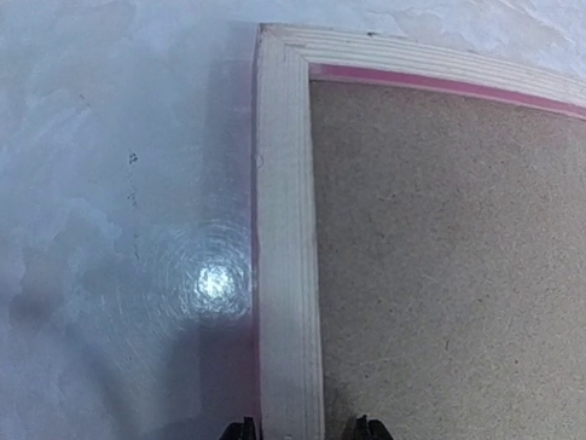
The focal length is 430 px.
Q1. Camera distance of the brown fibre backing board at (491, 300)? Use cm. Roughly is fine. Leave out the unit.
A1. 11

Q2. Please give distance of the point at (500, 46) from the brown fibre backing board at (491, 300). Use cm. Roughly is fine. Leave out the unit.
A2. 11

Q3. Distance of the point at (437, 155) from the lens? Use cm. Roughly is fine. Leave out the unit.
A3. 12

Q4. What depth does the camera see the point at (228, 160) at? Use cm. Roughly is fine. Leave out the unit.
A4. 12

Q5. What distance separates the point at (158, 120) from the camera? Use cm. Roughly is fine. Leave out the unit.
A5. 12

